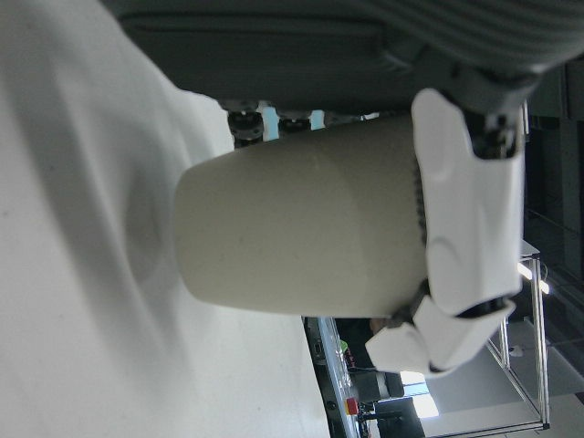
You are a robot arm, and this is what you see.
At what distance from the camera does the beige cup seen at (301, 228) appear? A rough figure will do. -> 11 centimeters.
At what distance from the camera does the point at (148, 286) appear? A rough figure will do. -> 15 centimeters.
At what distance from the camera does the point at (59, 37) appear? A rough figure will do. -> 12 centimeters.
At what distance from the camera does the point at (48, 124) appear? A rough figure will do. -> 11 centimeters.
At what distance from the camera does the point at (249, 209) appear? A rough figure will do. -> 12 centimeters.
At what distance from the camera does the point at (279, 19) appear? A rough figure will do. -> 7 centimeters.
